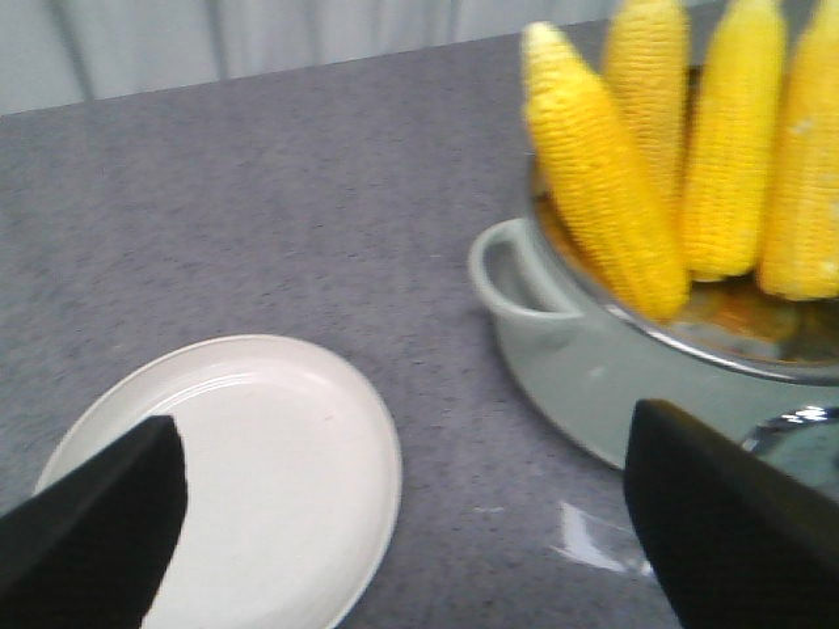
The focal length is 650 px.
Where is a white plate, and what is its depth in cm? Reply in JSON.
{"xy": [286, 431], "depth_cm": 38.8}
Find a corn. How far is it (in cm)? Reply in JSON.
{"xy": [586, 150], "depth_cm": 31.0}
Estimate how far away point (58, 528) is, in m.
0.08
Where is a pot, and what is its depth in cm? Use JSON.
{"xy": [747, 357], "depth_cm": 27.8}
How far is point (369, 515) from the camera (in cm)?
34.2
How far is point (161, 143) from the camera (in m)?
0.58
